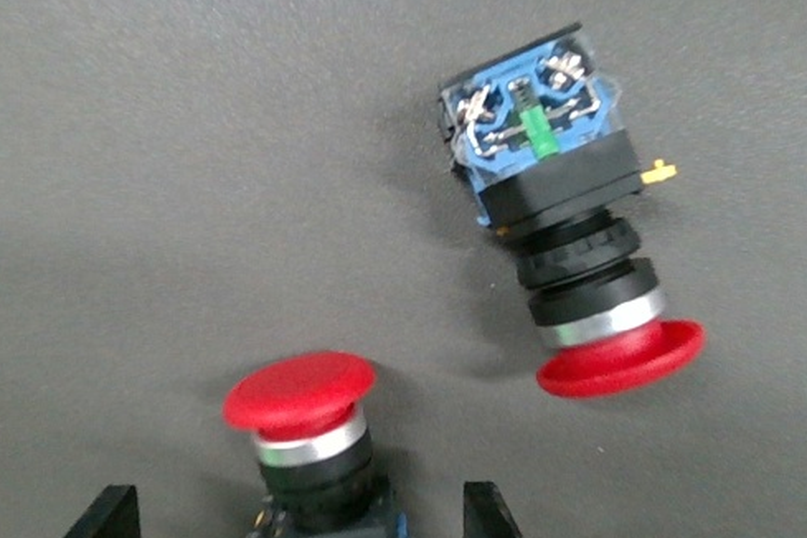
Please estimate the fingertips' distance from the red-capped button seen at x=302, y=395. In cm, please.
~3.8 centimeters

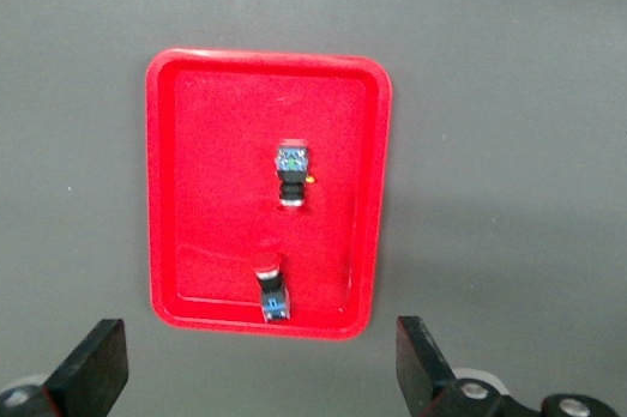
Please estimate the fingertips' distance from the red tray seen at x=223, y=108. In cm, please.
~39.9 centimeters

